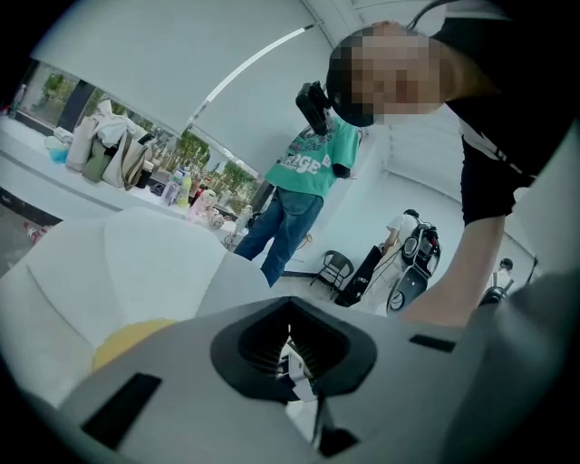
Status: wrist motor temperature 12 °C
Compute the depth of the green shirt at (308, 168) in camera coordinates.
770 millimeters.
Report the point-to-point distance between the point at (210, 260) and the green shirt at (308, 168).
I'd say 707 millimeters.
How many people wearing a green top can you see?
Just one.
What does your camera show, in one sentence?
It shows a bright room with several people, a cluttered ledge by the windows, and a grey device with a black-rimmed opening in the foreground.
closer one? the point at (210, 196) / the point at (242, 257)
That's the point at (242, 257).
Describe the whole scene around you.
A wide, round-edged view shows a bright room with pale walls, a long ledge by the windows holding bags, bottles and other items, and a grey surface with a black-rimmed opening close to the camera. A person in dark clothing with a blurred face leans in at the upper right, and someone in a green top and blue jeans stands behind. Further back are a black chair and more people near some dark equipment.
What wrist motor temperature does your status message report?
The wrist motor temperature is 12 °C.
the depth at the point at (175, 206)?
About 730 millimeters from the camera.
